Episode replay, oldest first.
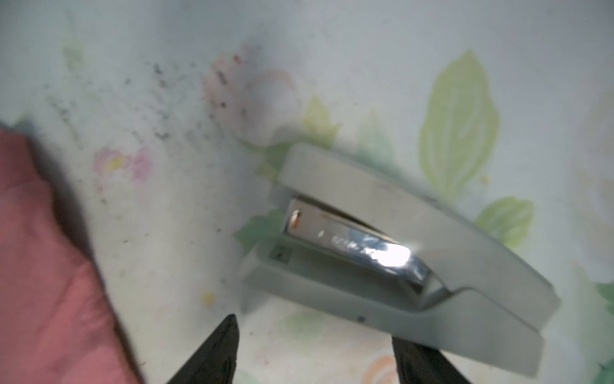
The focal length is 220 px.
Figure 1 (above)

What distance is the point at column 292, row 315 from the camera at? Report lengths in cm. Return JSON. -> {"value_cm": 10.3}
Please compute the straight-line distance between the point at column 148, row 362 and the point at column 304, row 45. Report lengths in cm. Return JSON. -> {"value_cm": 16.1}
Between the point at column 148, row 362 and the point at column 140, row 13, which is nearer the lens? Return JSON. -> {"value": "point at column 140, row 13"}
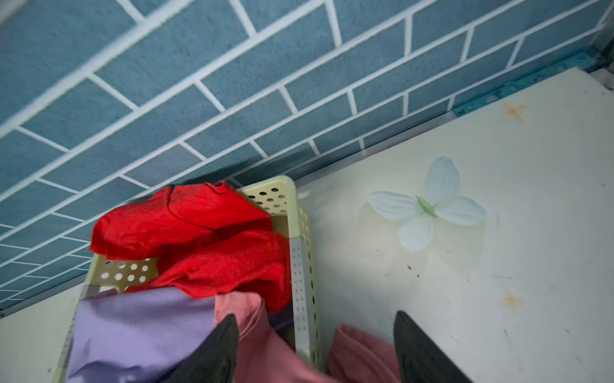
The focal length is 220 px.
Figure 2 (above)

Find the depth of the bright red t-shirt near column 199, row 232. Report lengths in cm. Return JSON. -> {"value_cm": 28.9}
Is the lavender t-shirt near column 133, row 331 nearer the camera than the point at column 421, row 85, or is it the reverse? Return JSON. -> {"value": "lavender t-shirt near column 133, row 331"}
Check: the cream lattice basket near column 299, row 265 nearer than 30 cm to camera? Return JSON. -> {"value": true}
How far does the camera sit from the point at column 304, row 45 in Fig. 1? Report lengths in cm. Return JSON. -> {"value_cm": 8.8}
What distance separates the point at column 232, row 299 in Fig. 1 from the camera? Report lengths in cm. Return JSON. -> {"value_cm": 10.4}
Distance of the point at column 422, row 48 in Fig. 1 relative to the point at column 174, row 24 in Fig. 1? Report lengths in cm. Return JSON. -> {"value_cm": 10.3}
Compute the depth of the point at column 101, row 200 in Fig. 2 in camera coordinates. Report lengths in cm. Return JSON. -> {"value_cm": 28.4}
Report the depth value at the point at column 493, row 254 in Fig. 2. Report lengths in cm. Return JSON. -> {"value_cm": 21.1}
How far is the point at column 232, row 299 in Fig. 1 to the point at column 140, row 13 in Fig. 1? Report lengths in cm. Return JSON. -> {"value_cm": 12.3}
